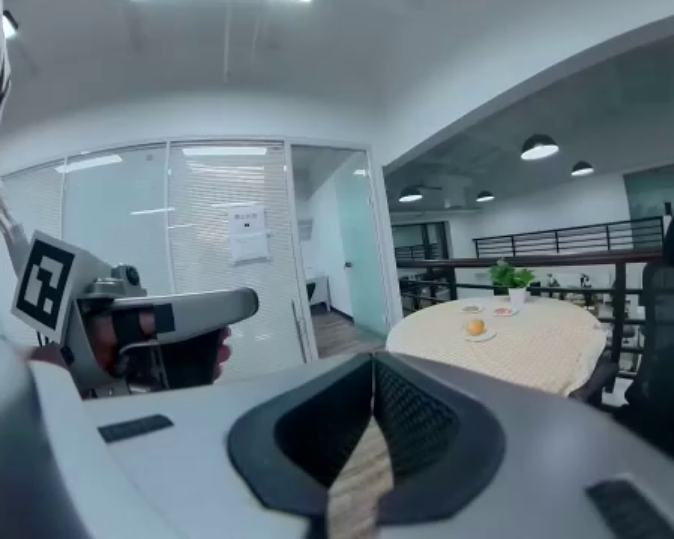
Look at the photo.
| distance camera to pixel x=370, y=69 | 2.38 m. |
| camera distance difference pixel x=544, y=239 vs the food at x=473, y=329 | 3.99 m. |
| farthest of pixel x=494, y=128 and pixel x=377, y=254 | Pixel x=494, y=128. |
| depth at pixel x=458, y=191 | 5.07 m. |
| pixel x=524, y=90 distance to camera | 0.94 m. |
| true distance pixel x=377, y=254 to the food at x=473, y=329 | 1.73 m. |
| pixel x=494, y=128 → pixel x=544, y=239 length | 3.72 m. |
